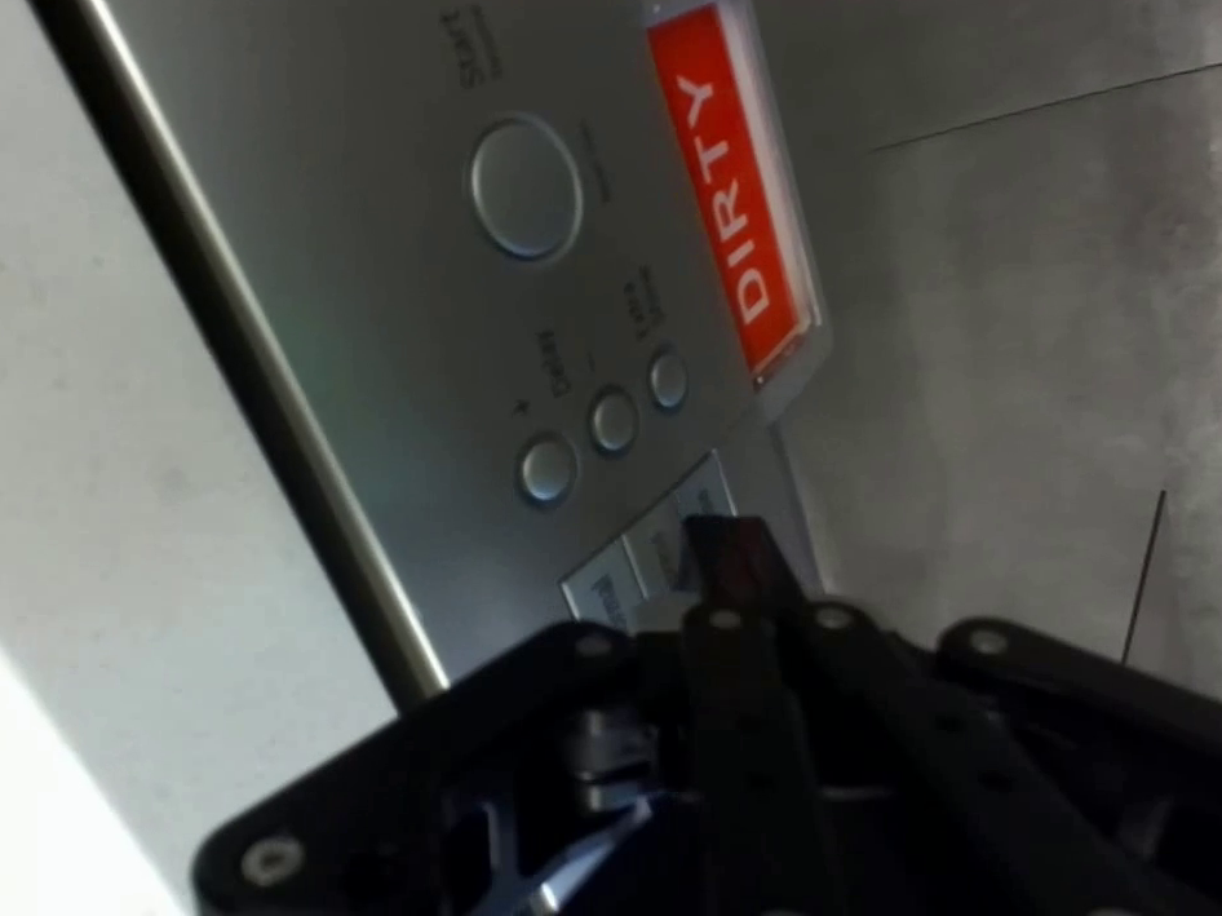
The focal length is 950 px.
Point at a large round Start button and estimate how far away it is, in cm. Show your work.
Location: (522, 175)
Endpoints: (505, 122), (544, 256)
Apparent size = sqrt((544 - 505)**2 + (256 - 122)**2) = 140 px
True size ~ 2.1 cm
Distance = focal length * true size / apparent size = 950 * 2.1 / 140 = 14.2 cm
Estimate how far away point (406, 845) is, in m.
0.09
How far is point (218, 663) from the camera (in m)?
0.12
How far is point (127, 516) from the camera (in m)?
0.11
